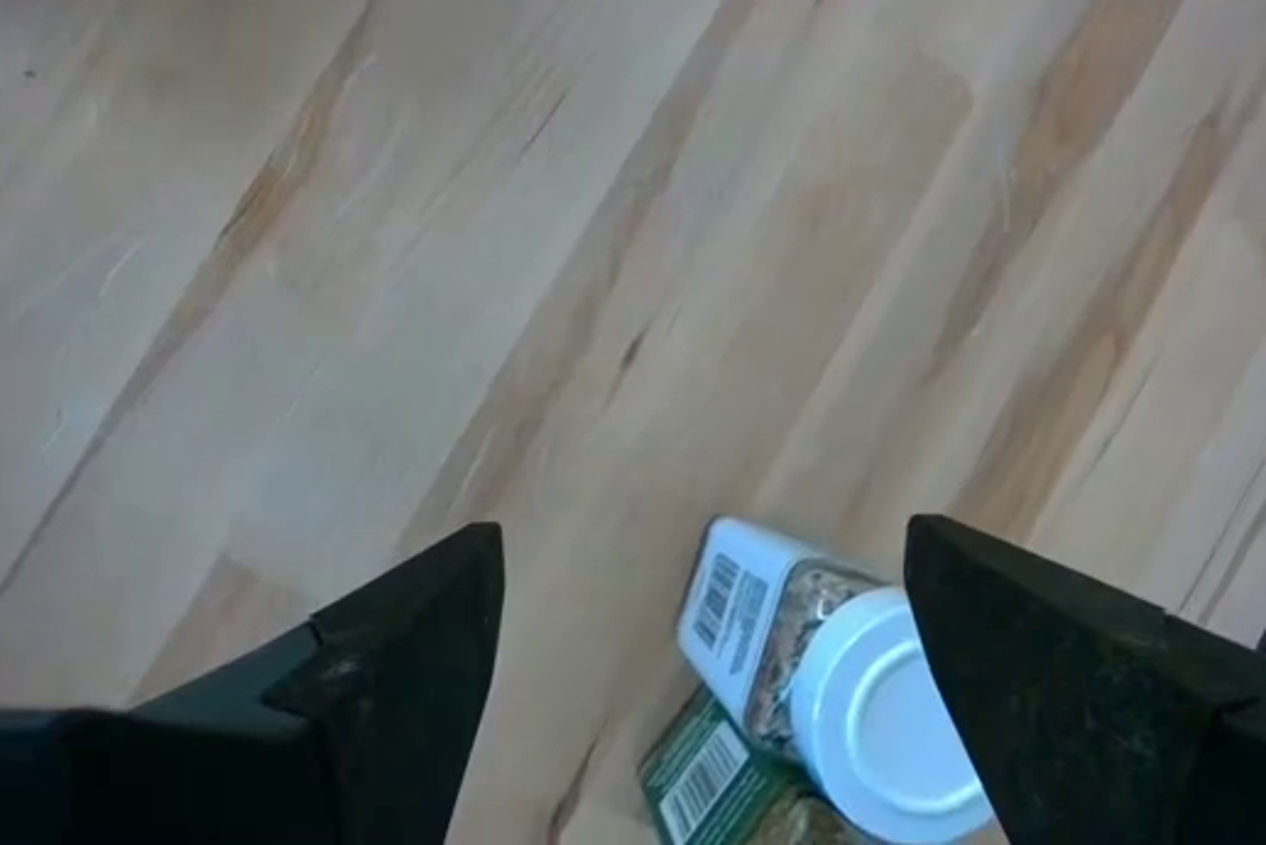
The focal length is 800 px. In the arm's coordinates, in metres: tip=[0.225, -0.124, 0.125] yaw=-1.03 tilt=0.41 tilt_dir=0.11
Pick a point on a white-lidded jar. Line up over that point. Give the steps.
White-lidded jar: at (877, 713)
Spot straight below the gripper: (580, 482)
Error right in the image ~ 0.041 m
Error up in the image ~ -0.036 m
Image right, in the arm's axes = (cos(yaw), sin(yaw)) = (cos(-1.03), sin(-1.03)) = (0.515, -0.857)
Image up, in the arm's axes = (-sin(yaw), cos(yaw)) = (0.857, 0.515)
Move = error right * image right + error up * image up = 0.041 * (0.515, -0.857) + (-0.036) * (0.857, 0.515) = (-0.010, -0.054) m
Target = tip + move = (0.225, -0.124) + (-0.010, -0.054) = (0.215, -0.178) m
Distance to move = sqrt((-0.010)**2 + (-0.054)**2) = 0.055 m
Lined up to begin with (within 0.02 m)? 0.055 >= 0.02, so no
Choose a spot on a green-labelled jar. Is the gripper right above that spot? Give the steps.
Green-labelled jar: at (699, 784)
Spot straight below the gripper: (580, 482)
Error right in the image ~ 0.025 m
Error up in the image ~ -0.077 m
Image right, in the arm's axes = (cos(yaw), sin(yaw)) = (cos(-1.03), sin(-1.03)) = (0.515, -0.857)
Image up, in the arm's axes = (-sin(yaw), cos(yaw)) = (0.857, 0.515)
Move = error right * image right + error up * image up = 0.025 * (0.515, -0.857) + (-0.077) * (0.857, 0.515) = (-0.053, -0.061) m
Target = tip + move = (0.225, -0.124) + (-0.053, -0.061) = (0.172, -0.185) m
Distance to move = sqrt((-0.053)**2 + (-0.061)**2) = 0.081 m
Lined up (within 0.02 m)? 0.081 >= 0.02, so no
